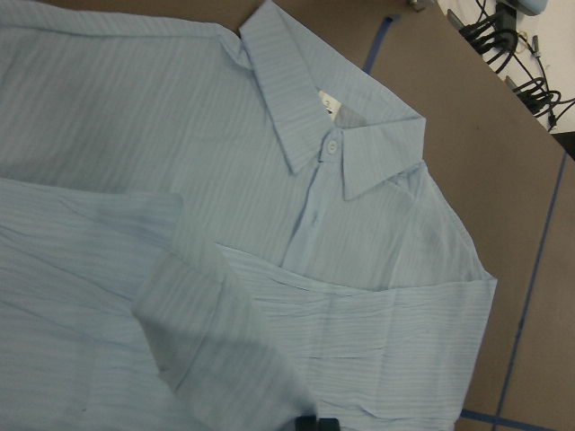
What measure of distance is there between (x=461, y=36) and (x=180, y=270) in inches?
17.10

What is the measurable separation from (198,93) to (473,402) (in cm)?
48.6

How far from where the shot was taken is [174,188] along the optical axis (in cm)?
29.9

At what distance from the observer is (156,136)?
29.0 centimetres

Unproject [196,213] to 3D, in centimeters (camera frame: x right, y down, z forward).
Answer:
(-6.7, -0.4, 30.8)

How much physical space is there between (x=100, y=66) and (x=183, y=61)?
5.7 centimetres

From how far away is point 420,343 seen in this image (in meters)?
0.45

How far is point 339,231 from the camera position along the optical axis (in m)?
0.39

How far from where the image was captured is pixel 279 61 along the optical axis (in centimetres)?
34.3

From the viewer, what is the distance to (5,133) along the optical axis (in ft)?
0.79

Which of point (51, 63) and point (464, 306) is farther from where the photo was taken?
point (464, 306)

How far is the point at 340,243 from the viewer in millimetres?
388

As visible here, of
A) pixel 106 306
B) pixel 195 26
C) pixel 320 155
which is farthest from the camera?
pixel 320 155

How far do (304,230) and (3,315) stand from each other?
22.1cm

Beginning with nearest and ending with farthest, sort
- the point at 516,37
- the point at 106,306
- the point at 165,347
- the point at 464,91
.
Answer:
1. the point at 165,347
2. the point at 106,306
3. the point at 464,91
4. the point at 516,37

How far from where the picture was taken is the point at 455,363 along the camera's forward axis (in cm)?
47.8

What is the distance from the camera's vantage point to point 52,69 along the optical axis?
0.833ft

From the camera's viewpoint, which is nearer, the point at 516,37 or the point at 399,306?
the point at 399,306

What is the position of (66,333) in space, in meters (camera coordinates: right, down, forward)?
(-0.139, 0.072, 0.261)

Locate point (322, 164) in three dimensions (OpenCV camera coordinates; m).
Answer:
(0.031, -0.047, 0.371)

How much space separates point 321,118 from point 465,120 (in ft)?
0.71

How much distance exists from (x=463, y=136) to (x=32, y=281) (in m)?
0.45

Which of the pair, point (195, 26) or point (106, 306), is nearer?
point (106, 306)
